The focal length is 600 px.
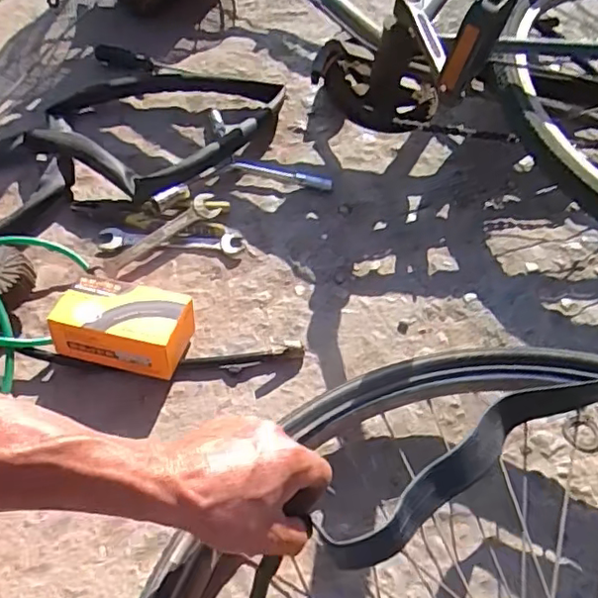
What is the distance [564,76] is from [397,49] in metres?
0.244

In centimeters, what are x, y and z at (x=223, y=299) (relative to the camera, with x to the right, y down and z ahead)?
(-8.7, 0.1, 68.2)

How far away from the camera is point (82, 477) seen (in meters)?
0.344

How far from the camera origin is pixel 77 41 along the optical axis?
1015 millimetres

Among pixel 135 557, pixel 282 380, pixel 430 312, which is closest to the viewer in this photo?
pixel 135 557

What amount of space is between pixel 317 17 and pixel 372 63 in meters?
0.443

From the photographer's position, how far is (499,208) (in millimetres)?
808

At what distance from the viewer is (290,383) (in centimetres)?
61.4

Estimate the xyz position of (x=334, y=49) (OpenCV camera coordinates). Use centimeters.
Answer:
(4.8, -33.9, 80.8)

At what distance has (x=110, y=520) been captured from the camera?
52.5cm

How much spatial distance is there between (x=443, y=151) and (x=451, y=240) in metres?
0.191

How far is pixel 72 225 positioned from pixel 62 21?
56.3cm

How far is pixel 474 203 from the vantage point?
809mm

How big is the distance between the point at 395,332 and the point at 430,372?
112 mm

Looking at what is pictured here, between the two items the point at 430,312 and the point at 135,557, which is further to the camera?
the point at 430,312

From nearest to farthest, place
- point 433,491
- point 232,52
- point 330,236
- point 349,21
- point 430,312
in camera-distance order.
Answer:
point 433,491
point 430,312
point 330,236
point 349,21
point 232,52

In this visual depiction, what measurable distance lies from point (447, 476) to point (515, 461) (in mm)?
140

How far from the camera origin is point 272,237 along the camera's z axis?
0.749 metres

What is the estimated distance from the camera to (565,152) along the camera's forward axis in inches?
27.32

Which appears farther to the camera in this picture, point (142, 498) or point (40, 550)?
point (40, 550)

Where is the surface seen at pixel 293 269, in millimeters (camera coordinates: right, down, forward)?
(-6, -35, 709)

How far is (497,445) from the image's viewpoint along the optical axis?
495mm

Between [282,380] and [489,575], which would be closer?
[489,575]
